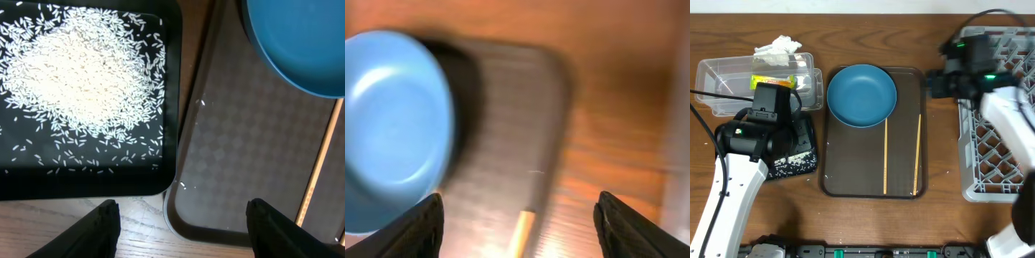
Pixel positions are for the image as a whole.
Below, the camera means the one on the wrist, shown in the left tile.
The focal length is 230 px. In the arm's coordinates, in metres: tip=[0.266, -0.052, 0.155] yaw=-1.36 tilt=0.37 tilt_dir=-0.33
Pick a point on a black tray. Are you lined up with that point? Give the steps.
Black tray: at (57, 178)
Going straight down, the gripper lands at: (150, 139)
Error right in the image ≈ -0.096 m
Error up in the image ≈ -0.038 m
Image right, in the arm's axes = (cos(yaw), sin(yaw)) = (cos(-1.36), sin(-1.36)) = (0.209, -0.978)
Image up, in the arm's axes = (-sin(yaw), cos(yaw)) = (0.978, 0.209)
Move = error right × image right + error up × image up = -0.096 × (0.209, -0.978) + (-0.038) × (0.978, 0.209) = (-0.057, 0.086) m
Goal = tip + move = (0.266, -0.052) + (-0.057, 0.086) = (0.209, 0.034) m
Distance to move = √((-0.057)² + 0.086²) = 0.103 m
Lined up (within 0.02 m)? 0.103 ≥ 0.02, so no
